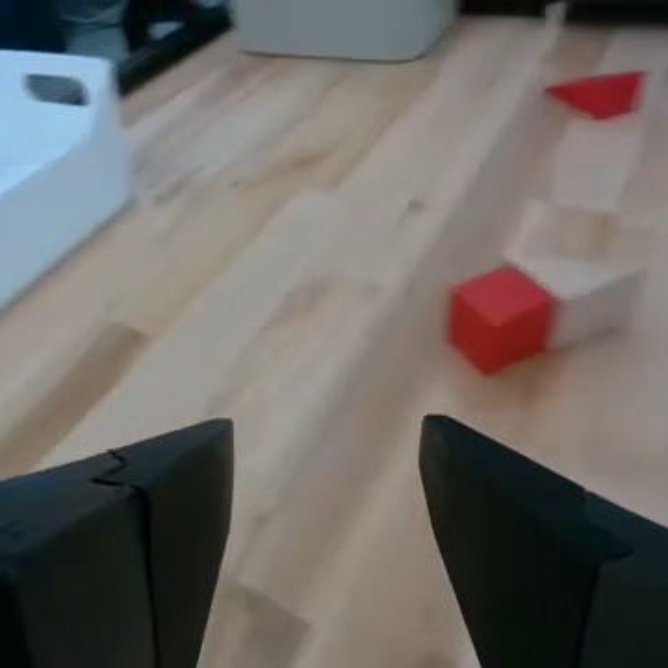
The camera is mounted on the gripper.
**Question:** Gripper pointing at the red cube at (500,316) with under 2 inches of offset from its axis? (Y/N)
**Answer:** N

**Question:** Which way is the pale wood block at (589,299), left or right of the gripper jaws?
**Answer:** Right

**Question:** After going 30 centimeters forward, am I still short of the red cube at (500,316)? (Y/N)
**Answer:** N

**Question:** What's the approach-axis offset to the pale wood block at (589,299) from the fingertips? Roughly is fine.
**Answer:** Approximately 14 centimeters

